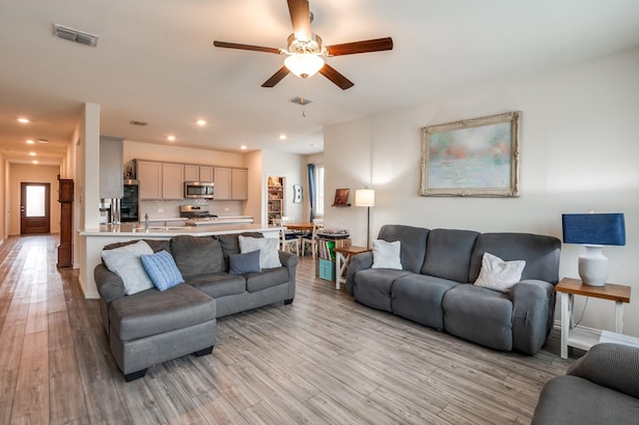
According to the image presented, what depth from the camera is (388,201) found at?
4872mm

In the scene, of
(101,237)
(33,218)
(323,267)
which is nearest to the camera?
(101,237)

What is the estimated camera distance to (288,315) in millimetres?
3692

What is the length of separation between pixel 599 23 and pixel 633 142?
118cm

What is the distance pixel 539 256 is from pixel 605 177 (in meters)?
0.97

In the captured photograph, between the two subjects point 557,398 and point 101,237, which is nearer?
point 557,398

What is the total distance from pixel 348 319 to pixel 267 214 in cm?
525

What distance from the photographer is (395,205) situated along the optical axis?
4774 mm

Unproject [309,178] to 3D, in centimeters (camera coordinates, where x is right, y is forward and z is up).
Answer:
(-28, 901, 99)

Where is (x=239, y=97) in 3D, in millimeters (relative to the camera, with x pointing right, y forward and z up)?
(-1100, 4249, 1574)

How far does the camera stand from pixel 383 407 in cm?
206

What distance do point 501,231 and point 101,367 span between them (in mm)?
4264

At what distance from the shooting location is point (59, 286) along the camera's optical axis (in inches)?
188

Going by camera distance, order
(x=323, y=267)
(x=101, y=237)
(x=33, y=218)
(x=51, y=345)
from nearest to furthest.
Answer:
1. (x=51, y=345)
2. (x=101, y=237)
3. (x=323, y=267)
4. (x=33, y=218)

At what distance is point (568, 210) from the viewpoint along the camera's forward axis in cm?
323

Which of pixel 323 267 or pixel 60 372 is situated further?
pixel 323 267

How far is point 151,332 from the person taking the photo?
2.39 metres

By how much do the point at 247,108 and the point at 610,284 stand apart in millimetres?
4779

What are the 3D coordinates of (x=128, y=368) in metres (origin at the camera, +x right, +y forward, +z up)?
(-1.42, 2.28, -1.16)

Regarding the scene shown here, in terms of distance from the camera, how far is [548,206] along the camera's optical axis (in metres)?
3.37

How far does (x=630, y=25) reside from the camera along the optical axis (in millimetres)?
2516

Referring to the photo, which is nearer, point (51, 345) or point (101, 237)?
point (51, 345)

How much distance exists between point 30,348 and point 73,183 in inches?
171
